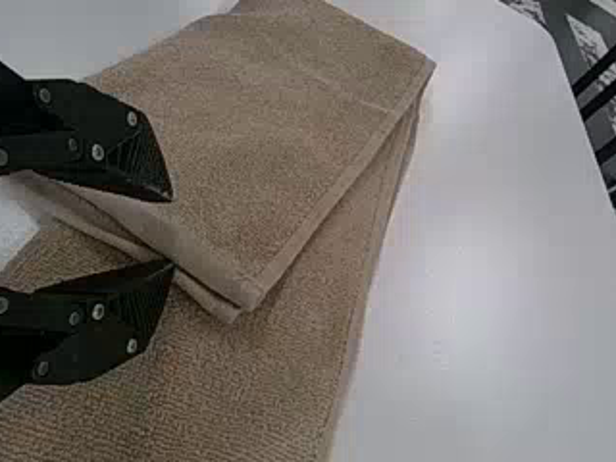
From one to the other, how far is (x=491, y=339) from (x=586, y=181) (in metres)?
0.267

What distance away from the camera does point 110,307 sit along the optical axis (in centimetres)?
14.5

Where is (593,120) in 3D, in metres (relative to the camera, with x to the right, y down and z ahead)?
(1.795, -0.696, 2.565)

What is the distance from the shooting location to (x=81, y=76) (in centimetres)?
26.2

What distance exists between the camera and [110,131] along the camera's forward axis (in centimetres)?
14.3

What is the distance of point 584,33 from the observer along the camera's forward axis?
11.196ft

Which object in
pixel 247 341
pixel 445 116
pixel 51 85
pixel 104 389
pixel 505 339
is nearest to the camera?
pixel 51 85

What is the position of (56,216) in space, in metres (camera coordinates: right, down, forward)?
(-0.122, -0.007, 0.204)

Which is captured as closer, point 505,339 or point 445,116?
point 505,339

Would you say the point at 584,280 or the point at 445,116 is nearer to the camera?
the point at 584,280

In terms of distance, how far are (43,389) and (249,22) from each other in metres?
0.290

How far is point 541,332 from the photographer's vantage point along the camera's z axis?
0.291 m

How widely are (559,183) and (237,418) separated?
38.3cm

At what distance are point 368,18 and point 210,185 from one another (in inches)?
12.47

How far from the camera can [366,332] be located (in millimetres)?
239

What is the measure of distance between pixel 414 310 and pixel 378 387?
58 millimetres

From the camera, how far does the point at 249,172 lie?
0.827 feet

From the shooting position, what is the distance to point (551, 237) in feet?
1.168

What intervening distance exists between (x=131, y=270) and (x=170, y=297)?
0.085 ft

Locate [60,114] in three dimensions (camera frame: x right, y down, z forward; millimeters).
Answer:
(-74, -35, 125)

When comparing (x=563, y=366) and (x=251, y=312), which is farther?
(x=563, y=366)

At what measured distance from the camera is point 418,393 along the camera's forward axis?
230 mm

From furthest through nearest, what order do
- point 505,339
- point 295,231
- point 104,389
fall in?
point 505,339, point 295,231, point 104,389
